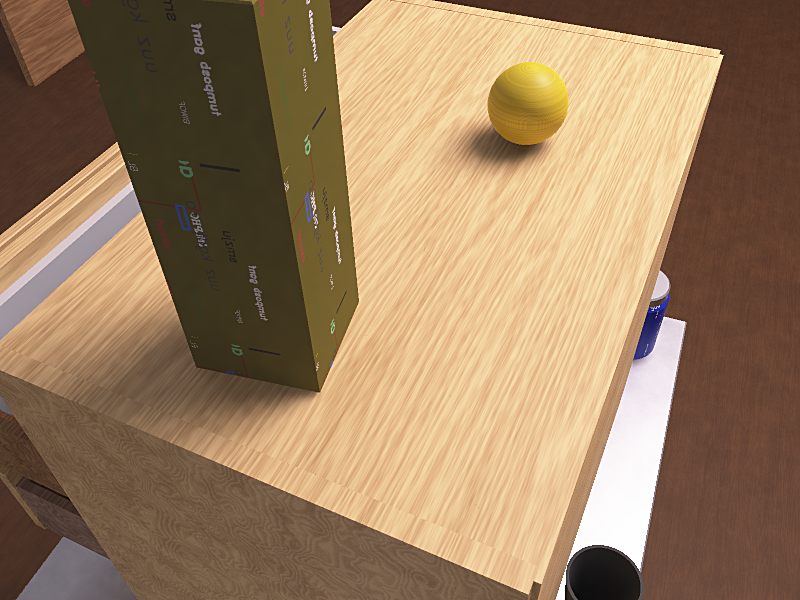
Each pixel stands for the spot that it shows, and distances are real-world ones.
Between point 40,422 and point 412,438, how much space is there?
0.228m

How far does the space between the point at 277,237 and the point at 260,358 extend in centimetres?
9.0

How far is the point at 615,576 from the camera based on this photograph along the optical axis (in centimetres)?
72.8

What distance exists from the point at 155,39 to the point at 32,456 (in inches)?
16.61

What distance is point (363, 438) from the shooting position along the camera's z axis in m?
0.376

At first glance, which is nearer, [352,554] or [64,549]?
[352,554]

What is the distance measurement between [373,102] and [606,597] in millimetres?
531

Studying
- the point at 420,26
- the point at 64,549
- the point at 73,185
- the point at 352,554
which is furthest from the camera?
the point at 64,549

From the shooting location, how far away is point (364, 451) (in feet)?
1.215

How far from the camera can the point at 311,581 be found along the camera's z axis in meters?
0.425

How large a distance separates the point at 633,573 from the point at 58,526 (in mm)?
531

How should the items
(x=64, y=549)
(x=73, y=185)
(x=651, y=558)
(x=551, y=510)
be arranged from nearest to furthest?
(x=551, y=510) → (x=73, y=185) → (x=64, y=549) → (x=651, y=558)

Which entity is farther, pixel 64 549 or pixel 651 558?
pixel 651 558

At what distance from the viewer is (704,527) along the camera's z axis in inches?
63.55

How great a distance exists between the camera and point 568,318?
42.8 cm

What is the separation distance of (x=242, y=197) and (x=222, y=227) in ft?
0.074

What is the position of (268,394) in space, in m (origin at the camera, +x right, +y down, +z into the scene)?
(-0.069, 0.050, 0.397)

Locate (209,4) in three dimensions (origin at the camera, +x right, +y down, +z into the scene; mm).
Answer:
(-63, -98, 251)

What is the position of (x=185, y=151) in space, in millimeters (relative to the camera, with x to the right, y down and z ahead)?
(-85, -59, 301)

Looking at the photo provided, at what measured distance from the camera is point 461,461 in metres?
0.365

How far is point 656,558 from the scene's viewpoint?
1.569 m

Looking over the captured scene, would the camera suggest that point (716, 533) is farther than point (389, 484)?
Yes

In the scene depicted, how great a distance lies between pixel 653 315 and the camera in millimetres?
929
